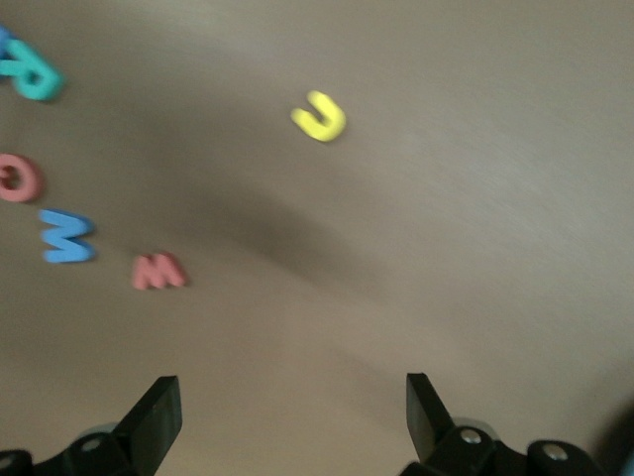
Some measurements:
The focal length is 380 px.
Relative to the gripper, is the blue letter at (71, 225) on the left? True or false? True.
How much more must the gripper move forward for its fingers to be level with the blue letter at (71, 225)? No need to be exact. About 0.11 m, forward only.
